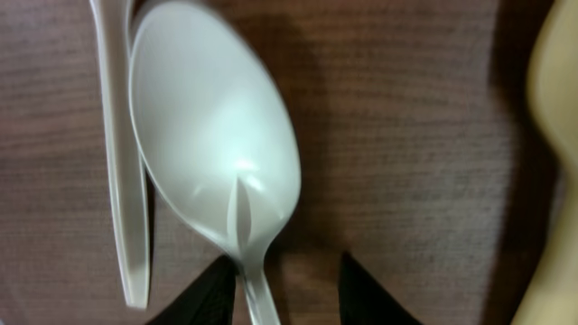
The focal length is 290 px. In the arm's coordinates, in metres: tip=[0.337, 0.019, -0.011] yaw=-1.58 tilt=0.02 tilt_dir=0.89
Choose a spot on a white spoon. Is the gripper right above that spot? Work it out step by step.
White spoon: pixel (213, 129)
Where the gripper would land: (285, 265)
Offset right in the image ≈ -0.018 m
Offset up in the image ≈ 0.047 m
Image right, in the arm's axes = (cos(yaw), sin(yaw)) = (cos(-1.58), sin(-1.58)) = (-0.009, -1.000)
Image up, in the arm's axes = (-sin(yaw), cos(yaw)) = (1.000, -0.009)
Move = offset right × image right + offset up × image up = -0.018 × (-0.009, -1.000) + 0.047 × (1.000, -0.009) = (0.047, 0.018) m
Target = tip + move = (0.337, 0.019) + (0.047, 0.018) = (0.384, 0.037) m
Length of the move = √(0.047² + 0.018²) = 0.050 m
Lined up (within 0.02 m)? 0.050 ≥ 0.02, so no
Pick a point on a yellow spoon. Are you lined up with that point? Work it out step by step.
Yellow spoon: pixel (548, 306)
Where the gripper would land: (285, 265)
Offset right in the image ≈ 0.083 m
Offset up in the image ≈ -0.009 m
Image right, in the arm's axes = (cos(yaw), sin(yaw)) = (cos(-1.58), sin(-1.58)) = (-0.009, -1.000)
Image up, in the arm's axes = (-sin(yaw), cos(yaw)) = (1.000, -0.009)
Move = offset right × image right + offset up × image up = 0.083 × (-0.009, -1.000) + (-0.009) × (1.000, -0.009) = (-0.010, -0.083) m
Target = tip + move = (0.337, 0.019) + (-0.010, -0.083) = (0.327, -0.064) m
Length of the move = √((-0.010)² + (-0.083)²) = 0.084 m
Lined up (within 0.02 m)? 0.084 ≥ 0.02, so no
